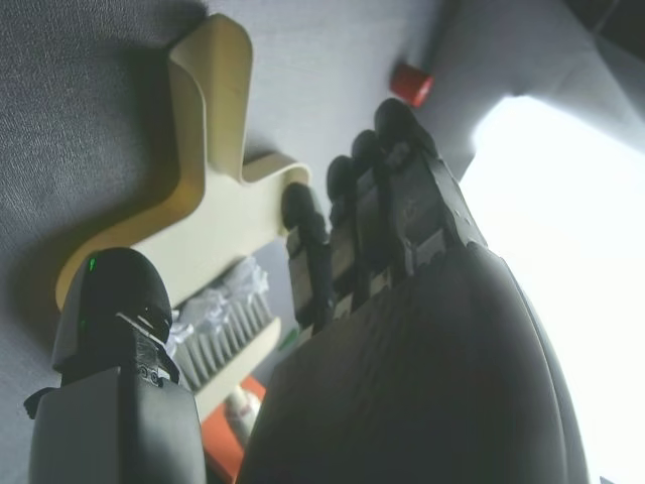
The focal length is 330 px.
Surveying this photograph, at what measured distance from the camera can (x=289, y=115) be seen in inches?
8.75

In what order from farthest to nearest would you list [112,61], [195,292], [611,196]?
[611,196] > [195,292] > [112,61]

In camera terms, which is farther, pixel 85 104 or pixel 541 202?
pixel 541 202

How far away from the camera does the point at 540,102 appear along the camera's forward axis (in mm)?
324

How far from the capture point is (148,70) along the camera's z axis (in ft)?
0.421

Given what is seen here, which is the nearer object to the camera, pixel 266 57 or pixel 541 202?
pixel 266 57

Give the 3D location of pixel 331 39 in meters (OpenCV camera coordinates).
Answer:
(-0.009, -0.136, 0.206)

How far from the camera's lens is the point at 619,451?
2.127 feet

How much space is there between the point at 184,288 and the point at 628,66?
41.2 cm

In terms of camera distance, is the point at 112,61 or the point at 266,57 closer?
the point at 112,61

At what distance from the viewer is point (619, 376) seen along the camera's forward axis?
52.5 centimetres

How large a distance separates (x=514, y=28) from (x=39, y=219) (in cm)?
37.4

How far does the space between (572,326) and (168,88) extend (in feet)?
1.958

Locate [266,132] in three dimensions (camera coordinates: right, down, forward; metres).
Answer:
(-0.051, -0.081, 0.214)

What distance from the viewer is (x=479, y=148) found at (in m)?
0.393

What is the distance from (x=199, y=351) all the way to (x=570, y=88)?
0.416 m

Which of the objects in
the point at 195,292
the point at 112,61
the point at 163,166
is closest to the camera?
the point at 112,61

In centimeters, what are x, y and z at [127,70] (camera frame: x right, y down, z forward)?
(-8.1, -7.0, 12.2)

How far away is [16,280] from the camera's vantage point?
0.137 m

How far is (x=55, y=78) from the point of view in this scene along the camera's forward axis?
0.345 feet

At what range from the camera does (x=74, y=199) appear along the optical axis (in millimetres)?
136

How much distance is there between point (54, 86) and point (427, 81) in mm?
294

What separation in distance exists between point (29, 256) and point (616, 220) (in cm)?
50.3
